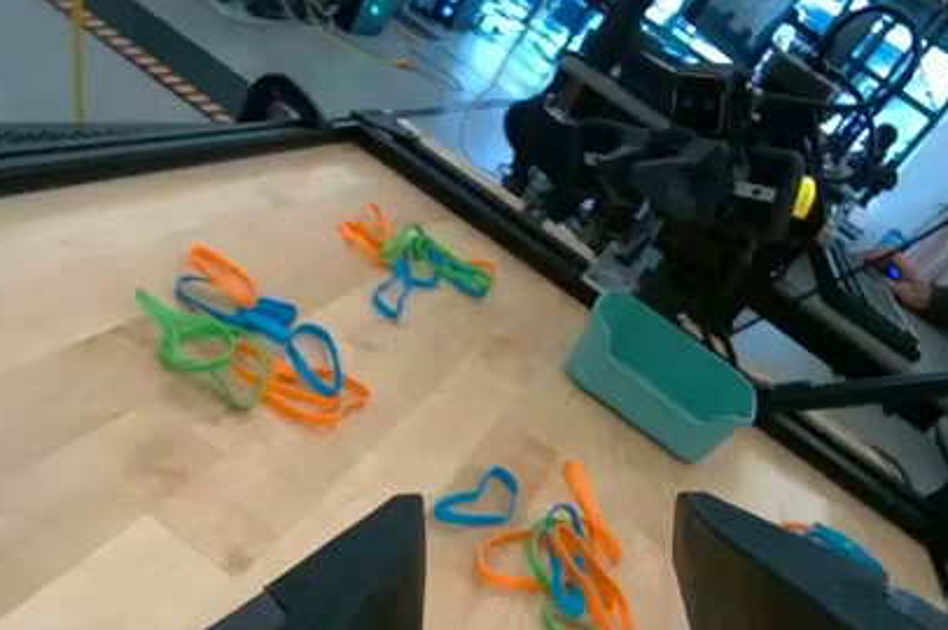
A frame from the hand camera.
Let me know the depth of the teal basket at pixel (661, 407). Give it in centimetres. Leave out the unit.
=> 59.6
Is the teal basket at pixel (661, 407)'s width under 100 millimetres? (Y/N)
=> N
